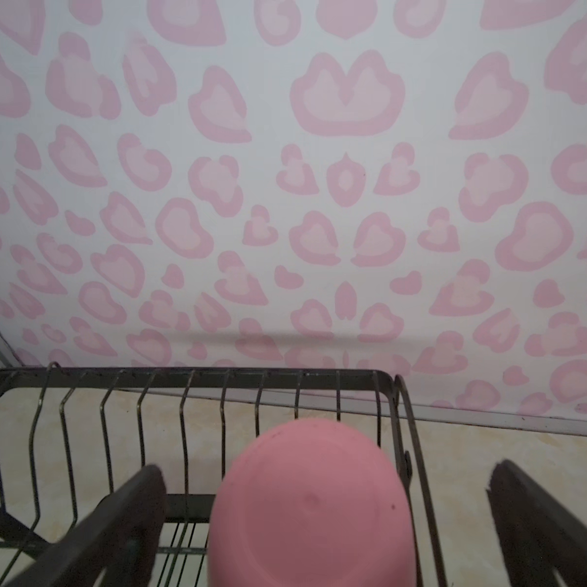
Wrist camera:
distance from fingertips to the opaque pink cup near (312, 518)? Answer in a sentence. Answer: From the end effector fingertips to the opaque pink cup near (312, 518) it is 1.0 centimetres.
